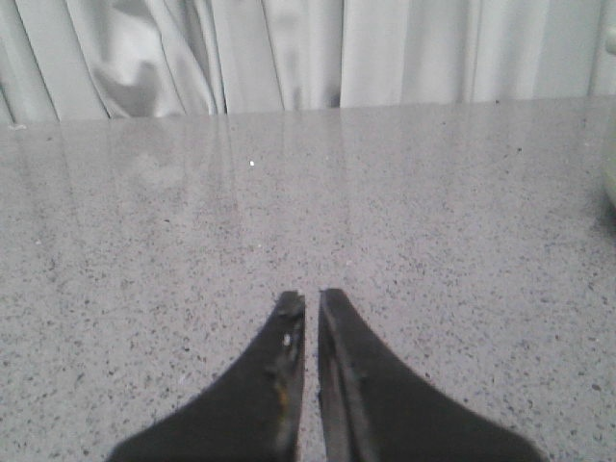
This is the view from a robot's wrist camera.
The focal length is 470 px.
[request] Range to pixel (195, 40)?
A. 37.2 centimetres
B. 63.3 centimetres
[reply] B
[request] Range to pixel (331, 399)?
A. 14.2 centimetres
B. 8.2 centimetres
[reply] B
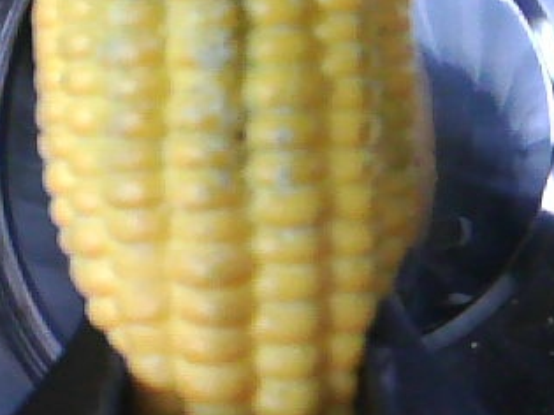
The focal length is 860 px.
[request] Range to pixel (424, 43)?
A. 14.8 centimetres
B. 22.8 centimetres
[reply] B
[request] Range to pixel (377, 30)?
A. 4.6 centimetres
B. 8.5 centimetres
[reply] B
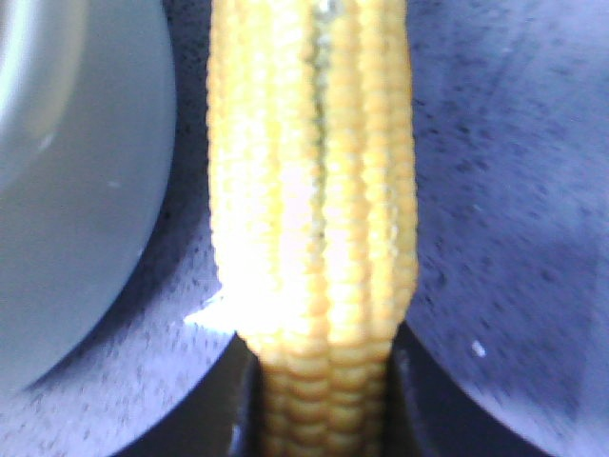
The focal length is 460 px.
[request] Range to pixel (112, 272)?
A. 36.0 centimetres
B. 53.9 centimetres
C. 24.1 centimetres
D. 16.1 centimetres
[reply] D
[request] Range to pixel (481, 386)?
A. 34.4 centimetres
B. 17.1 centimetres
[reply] B
